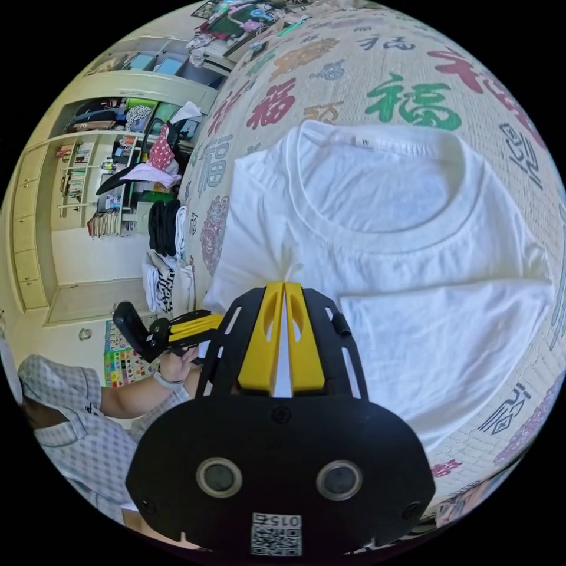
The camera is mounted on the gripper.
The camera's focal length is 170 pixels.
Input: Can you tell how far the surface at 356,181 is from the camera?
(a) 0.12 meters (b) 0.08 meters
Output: (a) 0.12 meters
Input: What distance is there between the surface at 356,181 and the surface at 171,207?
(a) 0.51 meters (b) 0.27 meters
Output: (a) 0.51 meters
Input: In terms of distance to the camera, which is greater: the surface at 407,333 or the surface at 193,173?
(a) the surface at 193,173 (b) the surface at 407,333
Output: (a) the surface at 193,173
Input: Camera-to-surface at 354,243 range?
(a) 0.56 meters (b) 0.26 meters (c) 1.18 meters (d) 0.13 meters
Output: (d) 0.13 meters
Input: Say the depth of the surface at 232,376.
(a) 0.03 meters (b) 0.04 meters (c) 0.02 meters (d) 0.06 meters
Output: (d) 0.06 meters
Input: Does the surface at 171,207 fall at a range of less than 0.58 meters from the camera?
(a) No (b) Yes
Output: (b) Yes
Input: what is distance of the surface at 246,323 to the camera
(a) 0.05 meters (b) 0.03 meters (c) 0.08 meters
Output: (c) 0.08 meters
